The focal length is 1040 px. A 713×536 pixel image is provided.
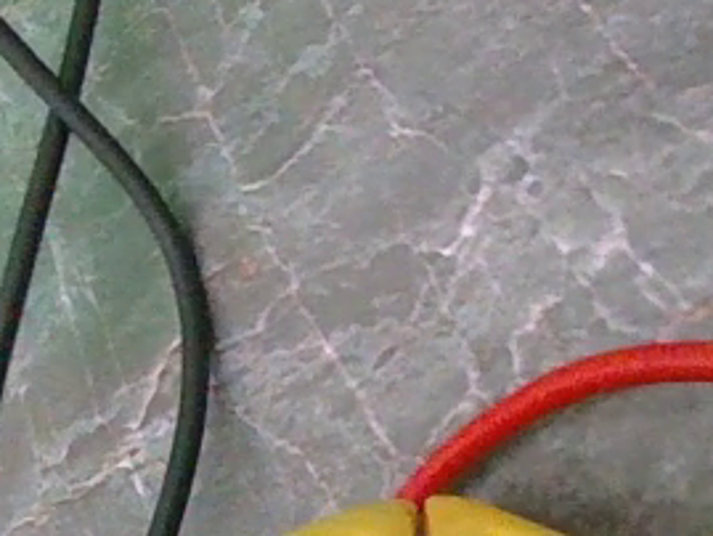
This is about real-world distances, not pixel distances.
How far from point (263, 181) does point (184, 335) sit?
0.81 inches

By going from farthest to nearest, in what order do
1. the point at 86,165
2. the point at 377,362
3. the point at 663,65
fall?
the point at 86,165 > the point at 377,362 > the point at 663,65

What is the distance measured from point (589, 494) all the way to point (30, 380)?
0.088 metres

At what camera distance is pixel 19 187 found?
154 mm

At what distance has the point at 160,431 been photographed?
0.430 ft

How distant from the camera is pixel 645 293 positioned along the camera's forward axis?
0.089m

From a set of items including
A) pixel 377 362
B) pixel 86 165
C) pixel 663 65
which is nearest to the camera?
pixel 663 65

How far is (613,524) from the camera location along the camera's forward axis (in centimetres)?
9.1

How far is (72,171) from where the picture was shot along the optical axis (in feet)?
0.477

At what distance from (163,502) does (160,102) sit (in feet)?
0.161

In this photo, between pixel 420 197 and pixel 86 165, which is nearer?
pixel 420 197

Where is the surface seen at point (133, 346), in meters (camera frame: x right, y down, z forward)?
(-0.028, 0.010, 0.135)

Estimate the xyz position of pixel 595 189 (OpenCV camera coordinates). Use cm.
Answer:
(2.2, -0.7, 9.2)

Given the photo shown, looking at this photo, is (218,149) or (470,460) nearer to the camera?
(470,460)

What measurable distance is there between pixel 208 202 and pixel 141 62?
2.4 cm

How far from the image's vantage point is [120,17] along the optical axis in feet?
0.459

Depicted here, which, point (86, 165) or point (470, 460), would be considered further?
point (86, 165)

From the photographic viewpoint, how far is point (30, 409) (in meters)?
0.150

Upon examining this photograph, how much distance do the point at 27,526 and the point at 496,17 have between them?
97mm

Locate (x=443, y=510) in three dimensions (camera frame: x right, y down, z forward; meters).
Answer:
(0.007, 0.020, 0.088)

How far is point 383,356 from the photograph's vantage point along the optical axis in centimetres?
10.8

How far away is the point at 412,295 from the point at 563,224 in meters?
0.019

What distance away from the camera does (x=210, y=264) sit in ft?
0.413
